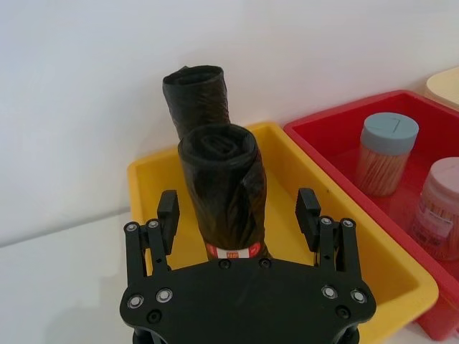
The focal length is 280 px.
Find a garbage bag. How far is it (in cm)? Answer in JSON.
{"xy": [221, 179], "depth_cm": 14.1}
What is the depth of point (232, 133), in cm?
16.1
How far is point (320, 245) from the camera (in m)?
0.124
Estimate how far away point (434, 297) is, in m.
0.168
